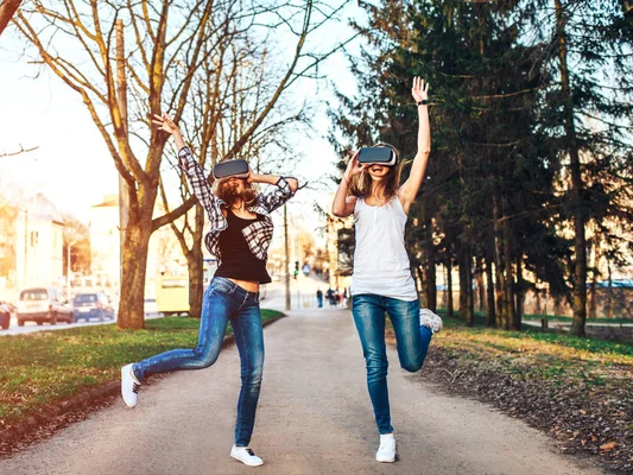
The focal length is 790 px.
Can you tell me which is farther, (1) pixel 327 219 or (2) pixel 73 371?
(1) pixel 327 219

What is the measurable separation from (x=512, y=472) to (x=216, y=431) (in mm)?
2634

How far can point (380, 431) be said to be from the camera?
209 inches

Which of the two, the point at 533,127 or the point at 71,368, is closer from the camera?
the point at 71,368

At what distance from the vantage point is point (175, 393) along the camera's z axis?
30.8 feet

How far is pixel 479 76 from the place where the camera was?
20.4m

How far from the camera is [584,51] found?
17.4 metres

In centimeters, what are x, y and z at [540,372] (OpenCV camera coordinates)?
(285, 171, 1000)

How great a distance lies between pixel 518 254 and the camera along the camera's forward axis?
83.9 feet

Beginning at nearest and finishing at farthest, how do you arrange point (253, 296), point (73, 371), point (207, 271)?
point (253, 296)
point (73, 371)
point (207, 271)

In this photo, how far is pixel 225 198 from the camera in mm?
5149

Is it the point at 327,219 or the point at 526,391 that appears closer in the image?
the point at 526,391

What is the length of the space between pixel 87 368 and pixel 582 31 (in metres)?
12.2

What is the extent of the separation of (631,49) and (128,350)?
12546mm

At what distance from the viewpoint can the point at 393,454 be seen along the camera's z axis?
523 centimetres

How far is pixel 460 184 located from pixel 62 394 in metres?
16.0

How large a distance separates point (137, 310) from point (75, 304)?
72.9 ft

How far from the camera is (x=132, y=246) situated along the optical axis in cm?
1978

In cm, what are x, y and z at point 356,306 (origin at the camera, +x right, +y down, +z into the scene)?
(27, 46, 518)

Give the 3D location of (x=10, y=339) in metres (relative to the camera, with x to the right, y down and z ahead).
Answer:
(-6.68, 2.22, 17.19)

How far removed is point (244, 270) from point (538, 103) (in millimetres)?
14876

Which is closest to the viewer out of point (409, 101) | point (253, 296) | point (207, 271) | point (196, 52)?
point (253, 296)

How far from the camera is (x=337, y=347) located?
17906 millimetres
